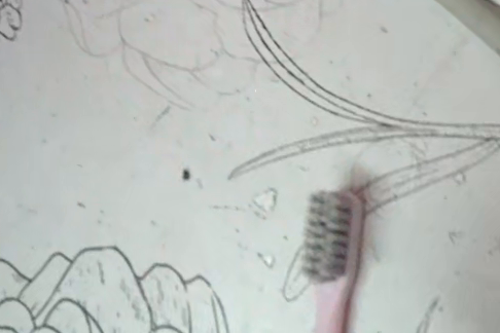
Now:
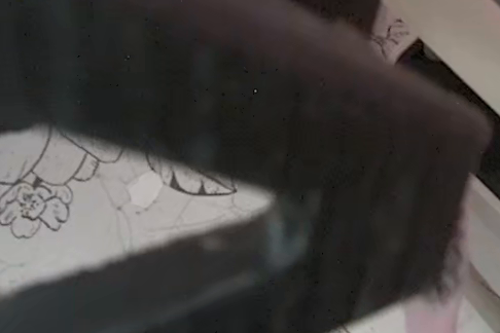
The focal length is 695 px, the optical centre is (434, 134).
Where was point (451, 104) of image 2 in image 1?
moved
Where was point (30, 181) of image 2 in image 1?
out of view
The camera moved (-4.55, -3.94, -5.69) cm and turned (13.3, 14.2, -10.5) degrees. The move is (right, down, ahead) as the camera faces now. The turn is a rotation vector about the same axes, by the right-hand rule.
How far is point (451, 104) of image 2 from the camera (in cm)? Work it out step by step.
Match in image 1: it moved, so can't triangulate
Depth by eye: about 6.2 cm
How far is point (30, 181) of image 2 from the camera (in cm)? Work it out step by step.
Match in image 1: out of view, so can't triangulate
Depth by eye: about 24.1 cm
